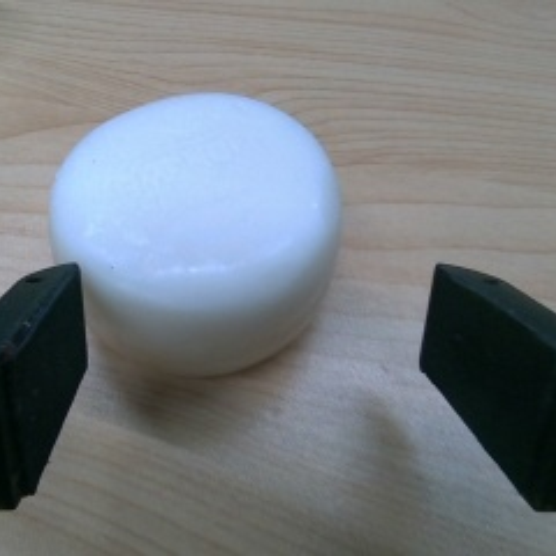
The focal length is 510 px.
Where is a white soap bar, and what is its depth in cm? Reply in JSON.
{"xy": [193, 195], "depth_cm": 10.6}
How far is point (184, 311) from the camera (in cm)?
9.8
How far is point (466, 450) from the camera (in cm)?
11.0
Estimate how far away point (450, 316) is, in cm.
8.6
